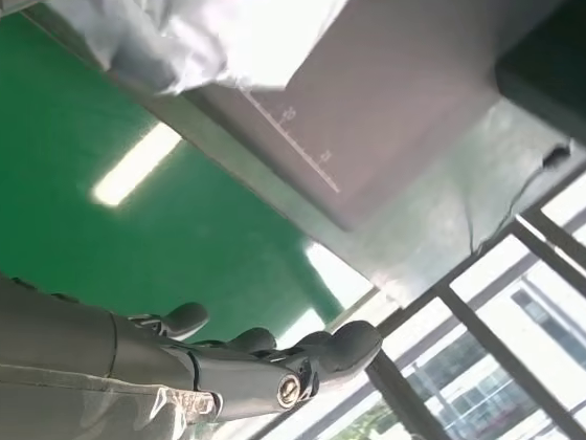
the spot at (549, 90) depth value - 28 centimetres
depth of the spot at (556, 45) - 28 centimetres
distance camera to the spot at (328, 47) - 22 centimetres
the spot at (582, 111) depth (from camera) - 26 centimetres
